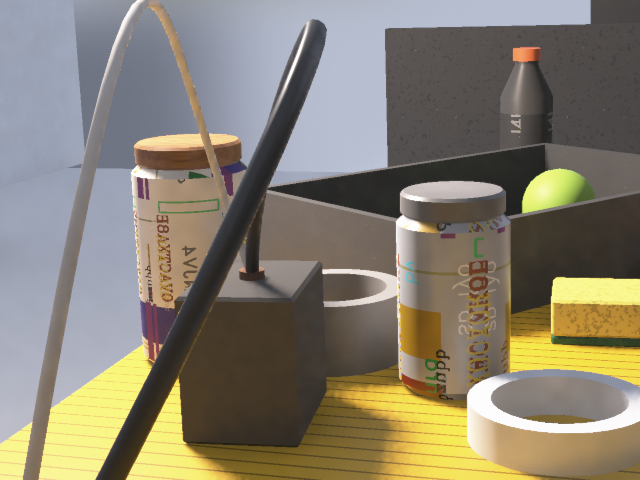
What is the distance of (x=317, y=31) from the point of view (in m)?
0.400

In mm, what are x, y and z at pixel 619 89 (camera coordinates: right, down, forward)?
(382, -192, 1515)

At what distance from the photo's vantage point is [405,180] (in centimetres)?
116.0

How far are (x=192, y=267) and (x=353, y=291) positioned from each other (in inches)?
5.27

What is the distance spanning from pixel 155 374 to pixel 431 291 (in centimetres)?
39.3

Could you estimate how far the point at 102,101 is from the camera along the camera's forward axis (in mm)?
397

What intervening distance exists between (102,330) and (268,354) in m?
2.733

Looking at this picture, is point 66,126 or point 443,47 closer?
point 443,47

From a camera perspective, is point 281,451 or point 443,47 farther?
point 443,47

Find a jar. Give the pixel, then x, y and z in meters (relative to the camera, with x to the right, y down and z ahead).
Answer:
(452,287), at (0.080, 0.029, 0.713)

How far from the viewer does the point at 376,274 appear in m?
0.854

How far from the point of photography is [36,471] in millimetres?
353

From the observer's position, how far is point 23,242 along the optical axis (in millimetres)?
4494

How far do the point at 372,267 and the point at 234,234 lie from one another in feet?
1.938

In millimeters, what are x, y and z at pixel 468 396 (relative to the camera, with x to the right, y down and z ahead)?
(84, 88, 671)

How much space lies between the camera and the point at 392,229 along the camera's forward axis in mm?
904

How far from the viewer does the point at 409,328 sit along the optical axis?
0.735 metres
